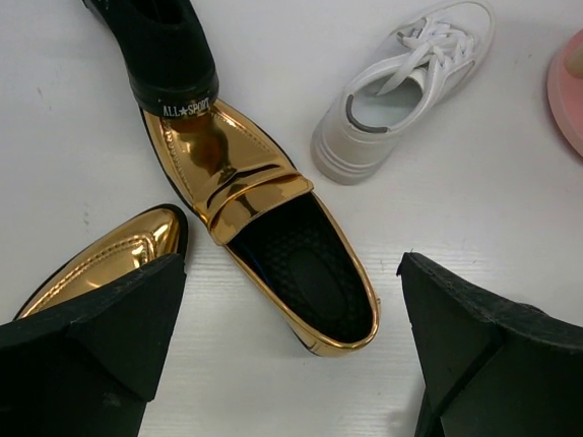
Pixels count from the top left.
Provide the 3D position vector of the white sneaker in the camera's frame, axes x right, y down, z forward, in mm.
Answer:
[101, -134, 327]
